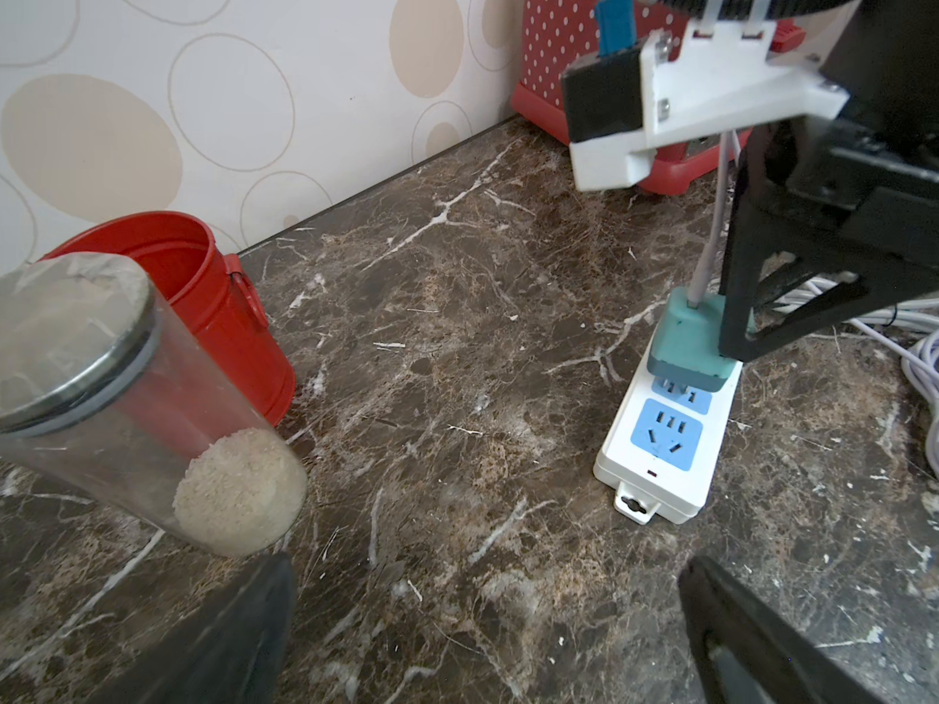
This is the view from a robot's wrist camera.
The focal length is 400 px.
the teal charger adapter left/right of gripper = right
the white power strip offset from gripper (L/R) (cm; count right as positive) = 9.9
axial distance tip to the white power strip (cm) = 11.3
